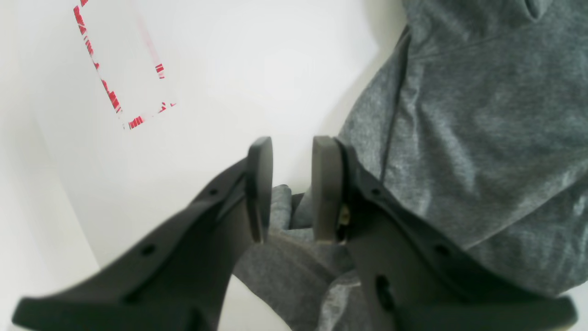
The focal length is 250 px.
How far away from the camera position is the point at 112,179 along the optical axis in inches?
12.16

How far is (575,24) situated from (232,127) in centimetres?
25.5

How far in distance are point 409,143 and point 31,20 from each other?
0.487m

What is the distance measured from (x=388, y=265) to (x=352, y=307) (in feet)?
0.592

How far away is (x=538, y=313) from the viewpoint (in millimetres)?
42

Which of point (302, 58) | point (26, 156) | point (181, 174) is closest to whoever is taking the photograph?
point (302, 58)

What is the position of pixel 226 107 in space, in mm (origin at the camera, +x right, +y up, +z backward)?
(-69, 58, -239)

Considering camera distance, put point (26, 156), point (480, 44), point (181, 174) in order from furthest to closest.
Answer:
point (26, 156) → point (181, 174) → point (480, 44)

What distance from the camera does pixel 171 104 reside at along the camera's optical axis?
0.853ft

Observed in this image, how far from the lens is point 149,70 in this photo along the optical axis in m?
0.263

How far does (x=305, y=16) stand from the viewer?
7.91 inches

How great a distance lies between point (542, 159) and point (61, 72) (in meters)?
0.497

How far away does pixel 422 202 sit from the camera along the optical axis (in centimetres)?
18.5

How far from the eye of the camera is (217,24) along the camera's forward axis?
0.749ft

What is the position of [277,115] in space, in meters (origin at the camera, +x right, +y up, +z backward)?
(-0.019, 0.047, -0.222)

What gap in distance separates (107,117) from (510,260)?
41.7 centimetres

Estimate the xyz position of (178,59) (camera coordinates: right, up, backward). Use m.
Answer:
(-0.121, 0.109, -0.249)

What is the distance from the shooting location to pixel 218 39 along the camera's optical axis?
0.230 metres

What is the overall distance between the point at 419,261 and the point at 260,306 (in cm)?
24.7

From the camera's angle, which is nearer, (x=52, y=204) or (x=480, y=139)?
(x=480, y=139)

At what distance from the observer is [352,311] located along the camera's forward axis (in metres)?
0.225

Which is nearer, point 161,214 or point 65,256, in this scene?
point 161,214

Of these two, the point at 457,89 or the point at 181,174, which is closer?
the point at 457,89
